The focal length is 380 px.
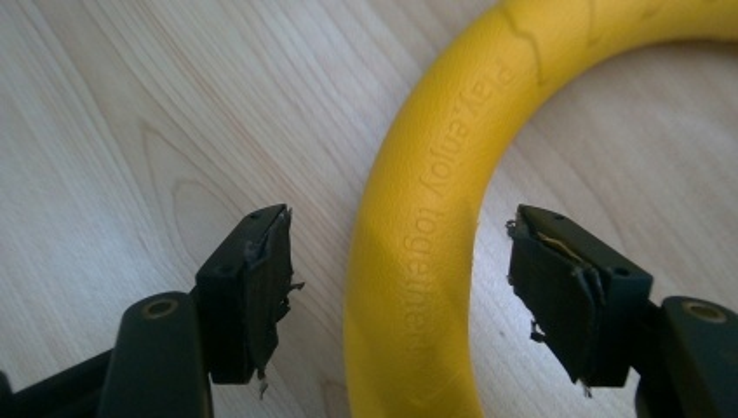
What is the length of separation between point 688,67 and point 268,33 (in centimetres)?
17.9

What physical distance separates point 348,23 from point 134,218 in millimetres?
120

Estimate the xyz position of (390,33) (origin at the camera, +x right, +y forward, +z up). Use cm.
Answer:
(1.0, 16.1, 7.5)

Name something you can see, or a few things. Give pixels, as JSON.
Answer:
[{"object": "yellow ring", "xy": [436, 216]}]

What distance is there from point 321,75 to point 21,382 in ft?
0.54

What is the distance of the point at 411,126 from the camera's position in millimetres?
119

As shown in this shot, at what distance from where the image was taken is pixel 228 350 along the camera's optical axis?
0.07 m

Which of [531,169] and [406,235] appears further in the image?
[531,169]

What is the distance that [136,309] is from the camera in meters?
0.07

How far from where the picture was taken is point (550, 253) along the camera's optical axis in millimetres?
81

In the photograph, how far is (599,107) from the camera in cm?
15.7

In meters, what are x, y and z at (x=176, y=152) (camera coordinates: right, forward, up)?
(-0.078, 0.154, 0.024)

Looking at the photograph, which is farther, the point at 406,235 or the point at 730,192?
the point at 730,192

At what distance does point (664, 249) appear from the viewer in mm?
150

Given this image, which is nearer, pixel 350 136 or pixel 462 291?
pixel 462 291

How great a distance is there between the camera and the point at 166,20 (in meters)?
0.16

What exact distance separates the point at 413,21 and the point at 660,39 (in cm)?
9.3

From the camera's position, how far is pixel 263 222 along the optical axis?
9.0cm
